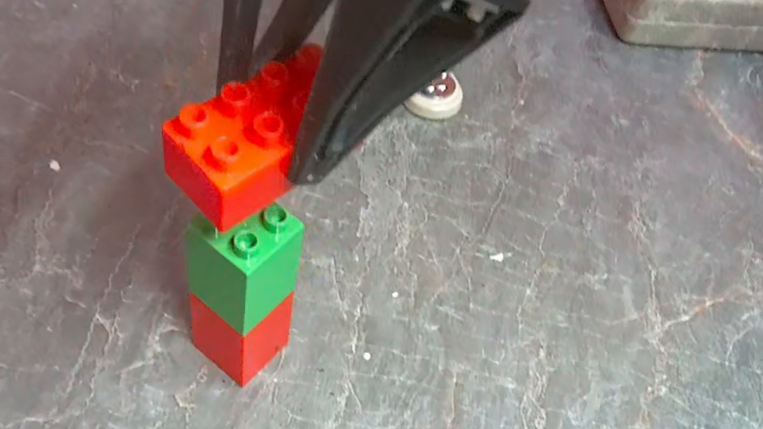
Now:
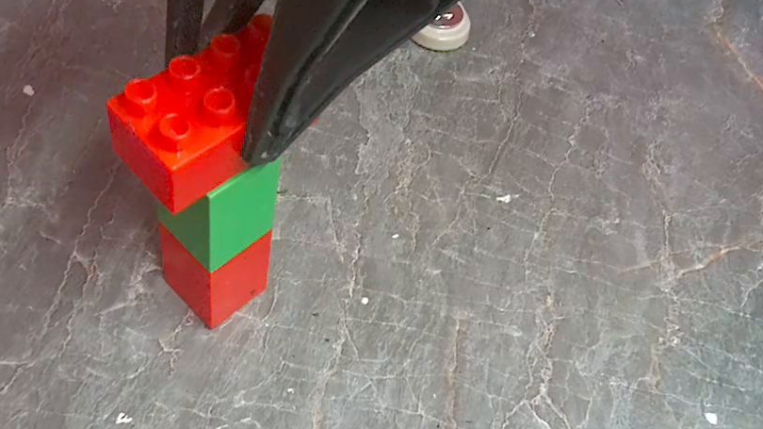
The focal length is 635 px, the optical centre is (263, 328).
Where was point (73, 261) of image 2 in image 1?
[95, 323]
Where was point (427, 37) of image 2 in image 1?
[422, 107]
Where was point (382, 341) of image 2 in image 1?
[384, 394]
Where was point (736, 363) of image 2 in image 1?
[722, 411]
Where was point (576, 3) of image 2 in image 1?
[562, 71]
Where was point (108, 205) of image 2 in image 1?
[128, 270]
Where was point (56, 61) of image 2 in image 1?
[79, 138]
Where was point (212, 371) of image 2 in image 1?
[225, 425]
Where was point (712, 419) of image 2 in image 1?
out of view
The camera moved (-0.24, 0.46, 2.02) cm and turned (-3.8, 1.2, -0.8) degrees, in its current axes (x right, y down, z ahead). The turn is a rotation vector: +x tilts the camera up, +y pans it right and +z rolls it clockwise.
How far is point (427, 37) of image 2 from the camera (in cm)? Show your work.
Same point in image 1: (422, 107)
Lens distortion: small, but non-square pixels can throw off triangulation
Estimated depth ≈ 36.0 cm
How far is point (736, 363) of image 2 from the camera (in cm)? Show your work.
Same point in image 1: (722, 411)
Lens distortion: small
Without the rotation = (722, 411) rotated by (3.8, -1.2, 0.8) degrees = (698, 374)
Parallax in x = 698 − 736 = -38 px
Pixels from centre = 698 − 263 = 435 px
Depth = (focal length × move right − pixels from centre × move ahead) ÷ parallax = (635 × (-0.24) − 435 × 2.02) ÷ (-38) = (-152.4 − 878.7) ÷ (-38) = -1031.1 ÷ (-38) = 27.1 cm
